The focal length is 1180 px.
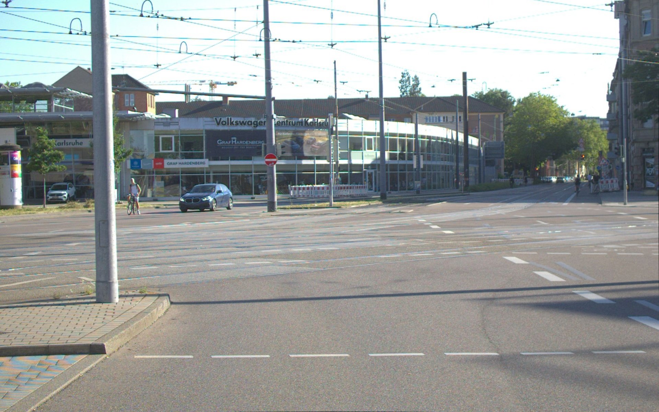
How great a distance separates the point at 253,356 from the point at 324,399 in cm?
224

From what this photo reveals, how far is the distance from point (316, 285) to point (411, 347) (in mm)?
6171

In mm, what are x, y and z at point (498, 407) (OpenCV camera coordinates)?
(1212, 1440, 8304)

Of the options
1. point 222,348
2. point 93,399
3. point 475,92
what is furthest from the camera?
point 475,92

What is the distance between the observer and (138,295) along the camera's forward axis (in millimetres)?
14556

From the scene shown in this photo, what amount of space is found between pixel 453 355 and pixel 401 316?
3119mm

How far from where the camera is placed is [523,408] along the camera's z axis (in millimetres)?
8200

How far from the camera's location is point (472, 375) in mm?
9574

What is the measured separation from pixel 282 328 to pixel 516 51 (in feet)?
101

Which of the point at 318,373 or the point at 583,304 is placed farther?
the point at 583,304

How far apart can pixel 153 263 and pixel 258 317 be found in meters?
8.75

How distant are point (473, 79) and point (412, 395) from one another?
4101 cm

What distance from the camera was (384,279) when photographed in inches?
716

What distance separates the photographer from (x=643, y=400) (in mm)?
8559

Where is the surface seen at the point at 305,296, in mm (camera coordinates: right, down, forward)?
(-298, 1272, 15891)

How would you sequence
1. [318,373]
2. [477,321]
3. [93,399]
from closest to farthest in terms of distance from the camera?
[93,399], [318,373], [477,321]

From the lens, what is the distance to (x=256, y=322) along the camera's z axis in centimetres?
1309

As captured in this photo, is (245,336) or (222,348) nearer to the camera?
(222,348)

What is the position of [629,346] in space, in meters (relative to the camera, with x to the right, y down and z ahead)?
(2.97, 1.41, 11.56)

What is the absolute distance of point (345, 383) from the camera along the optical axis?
920 centimetres

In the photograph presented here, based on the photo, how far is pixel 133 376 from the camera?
9415 mm

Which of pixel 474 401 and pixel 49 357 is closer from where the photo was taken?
pixel 474 401

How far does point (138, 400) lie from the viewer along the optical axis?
8350 millimetres
